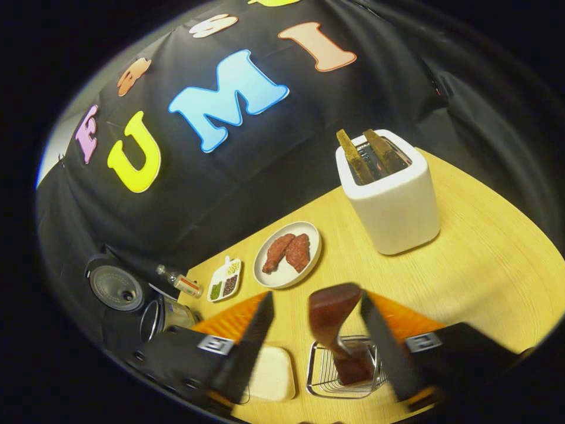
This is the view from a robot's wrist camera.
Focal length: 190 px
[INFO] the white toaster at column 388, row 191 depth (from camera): 20.5 cm
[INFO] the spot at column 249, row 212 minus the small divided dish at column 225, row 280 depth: 10.0 cm
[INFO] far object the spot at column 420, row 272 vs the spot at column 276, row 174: the spot at column 276, row 174
